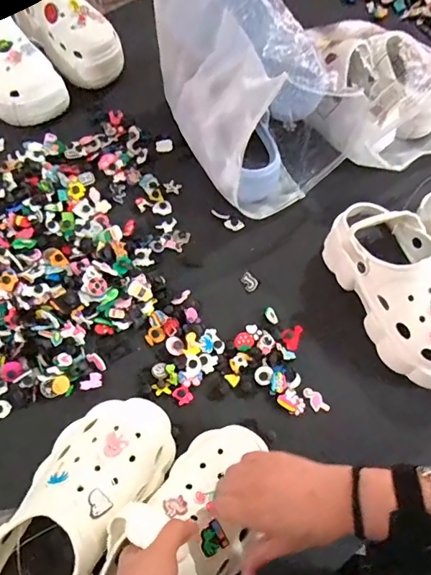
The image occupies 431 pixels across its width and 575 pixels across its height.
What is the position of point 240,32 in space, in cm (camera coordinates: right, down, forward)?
(3.3, -33.4, 64.7)

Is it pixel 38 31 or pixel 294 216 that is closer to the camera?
pixel 294 216

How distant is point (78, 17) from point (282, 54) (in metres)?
0.382

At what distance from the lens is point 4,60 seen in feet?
2.433

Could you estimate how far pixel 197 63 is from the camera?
699mm

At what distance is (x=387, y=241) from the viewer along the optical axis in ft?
2.045

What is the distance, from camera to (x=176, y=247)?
2.216 feet

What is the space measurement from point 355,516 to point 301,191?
1.629 feet

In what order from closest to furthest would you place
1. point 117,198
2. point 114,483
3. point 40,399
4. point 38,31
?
1. point 114,483
2. point 40,399
3. point 117,198
4. point 38,31

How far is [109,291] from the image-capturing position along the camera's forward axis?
24.13 inches

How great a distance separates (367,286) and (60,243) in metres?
0.431

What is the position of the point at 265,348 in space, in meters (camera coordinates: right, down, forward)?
(0.066, 0.083, 0.592)

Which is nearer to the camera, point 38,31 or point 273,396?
point 273,396

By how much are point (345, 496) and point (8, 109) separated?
73.3cm

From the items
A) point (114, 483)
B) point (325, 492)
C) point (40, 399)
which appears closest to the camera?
point (325, 492)

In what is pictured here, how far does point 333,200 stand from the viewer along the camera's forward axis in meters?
0.736

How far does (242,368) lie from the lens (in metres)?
0.580

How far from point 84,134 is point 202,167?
20.4 centimetres

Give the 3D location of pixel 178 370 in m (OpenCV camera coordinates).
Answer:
(-0.047, 0.109, 0.572)

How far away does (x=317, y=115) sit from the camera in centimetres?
72.4

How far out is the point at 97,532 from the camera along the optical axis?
40.3 centimetres

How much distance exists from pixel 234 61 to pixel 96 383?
467mm

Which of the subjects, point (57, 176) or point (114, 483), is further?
point (57, 176)
